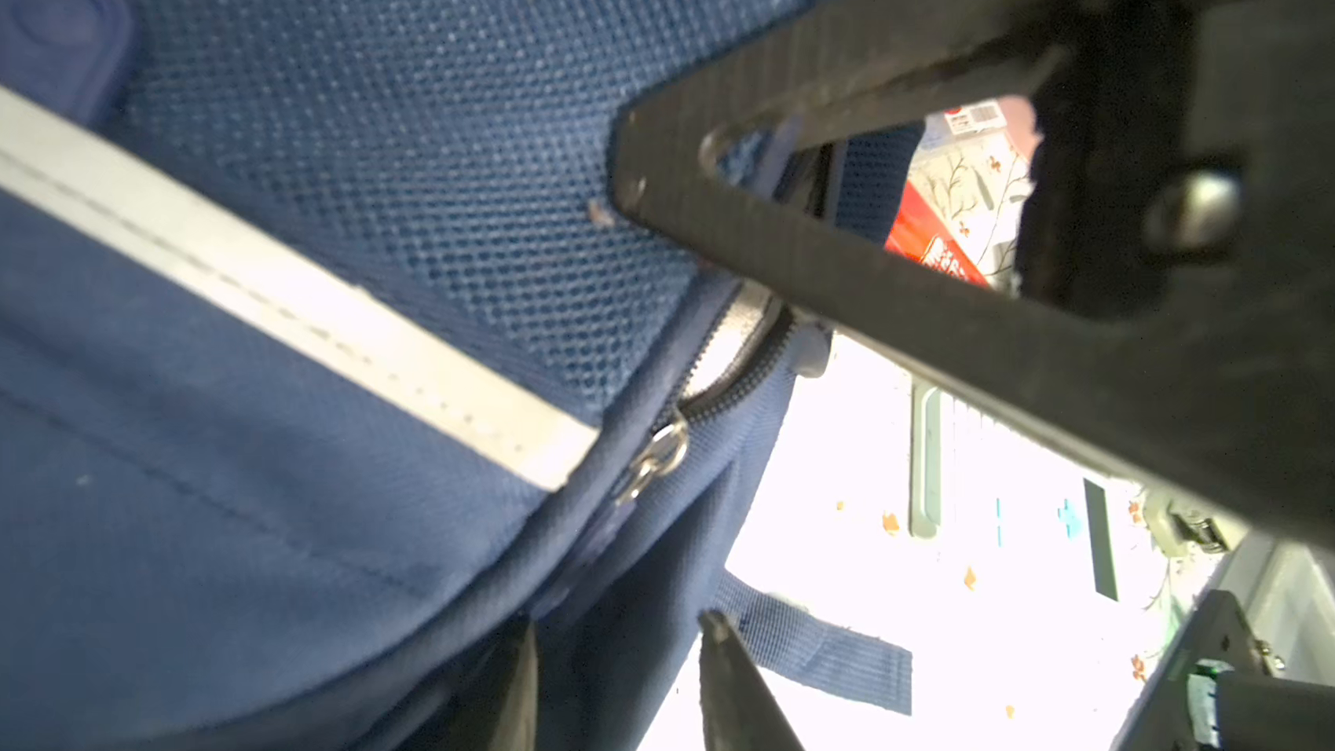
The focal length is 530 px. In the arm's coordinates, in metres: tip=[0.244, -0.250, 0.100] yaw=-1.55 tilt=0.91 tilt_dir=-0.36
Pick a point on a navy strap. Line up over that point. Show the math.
Navy strap: pixel (851, 665)
Spot straight below the gripper: (490, 604)
Gap right in the picture ≈ 0.152 m
Gap up in the picture ≈ -0.028 m
Picture right, in the arm's axes = (cos(yaw), sin(yaw)) = (cos(-1.55), sin(-1.55)) = (0.021, -1.000)
Picture up, in the arm's axes = (-sin(yaw), cos(yaw)) = (1.000, 0.021)
Move = gap right × picture right + gap up × picture up = 0.152 × (0.021, -1.000) + (-0.028) × (1.000, 0.021) = (-0.025, -0.153) m
New position = tip + move = (0.244, -0.250) + (-0.025, -0.153) = (0.219, -0.403) m
Distance to move = √((-0.025)² + (-0.153)²) = 0.155 m
Lined up before moving (within 0.02 m)? 0.155 ≥ 0.02, so no
